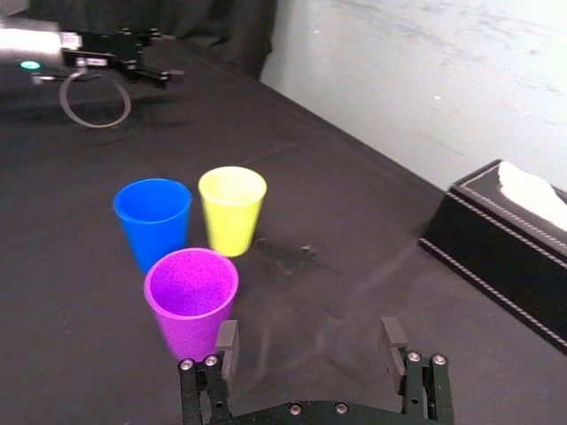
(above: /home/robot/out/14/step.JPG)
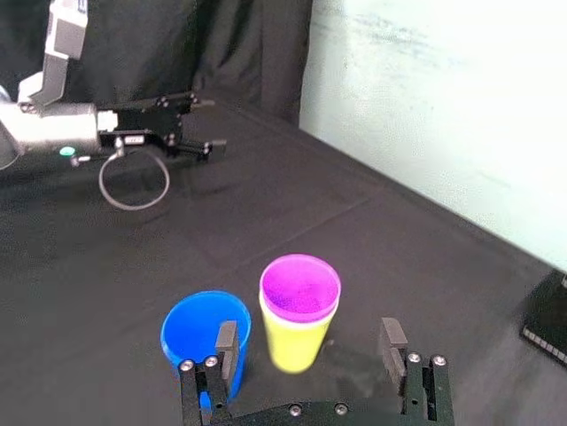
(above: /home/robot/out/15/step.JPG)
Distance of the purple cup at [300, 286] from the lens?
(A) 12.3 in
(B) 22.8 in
A
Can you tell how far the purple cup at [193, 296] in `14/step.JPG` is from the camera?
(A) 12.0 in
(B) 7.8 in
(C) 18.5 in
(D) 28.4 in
A
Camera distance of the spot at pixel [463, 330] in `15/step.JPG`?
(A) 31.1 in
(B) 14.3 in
B
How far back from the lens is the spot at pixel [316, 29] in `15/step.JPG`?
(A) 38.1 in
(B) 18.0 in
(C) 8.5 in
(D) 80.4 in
A
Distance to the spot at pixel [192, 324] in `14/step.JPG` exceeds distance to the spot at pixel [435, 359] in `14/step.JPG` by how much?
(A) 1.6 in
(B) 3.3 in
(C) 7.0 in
B
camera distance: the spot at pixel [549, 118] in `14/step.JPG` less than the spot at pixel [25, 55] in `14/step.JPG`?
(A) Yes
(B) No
B
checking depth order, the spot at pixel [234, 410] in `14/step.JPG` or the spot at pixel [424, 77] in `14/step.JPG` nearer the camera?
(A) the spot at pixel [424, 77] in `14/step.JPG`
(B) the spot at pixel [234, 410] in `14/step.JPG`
B
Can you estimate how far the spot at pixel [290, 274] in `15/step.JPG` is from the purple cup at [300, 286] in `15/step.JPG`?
0.6 in
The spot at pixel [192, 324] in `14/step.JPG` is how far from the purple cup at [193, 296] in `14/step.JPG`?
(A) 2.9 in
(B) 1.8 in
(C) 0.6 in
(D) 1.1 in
A
